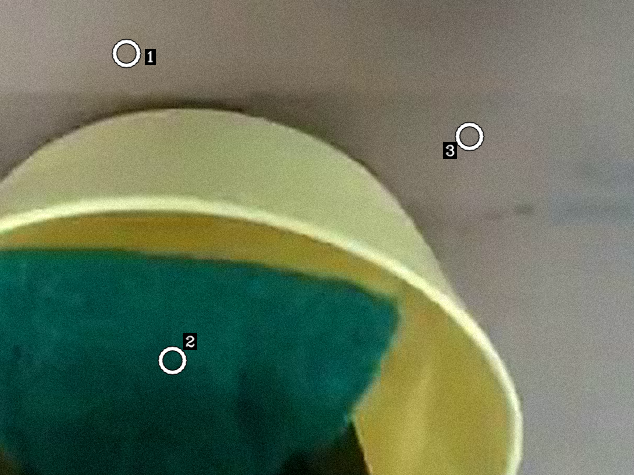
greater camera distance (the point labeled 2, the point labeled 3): point labeled 3
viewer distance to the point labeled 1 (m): 0.141
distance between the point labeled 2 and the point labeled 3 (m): 0.074
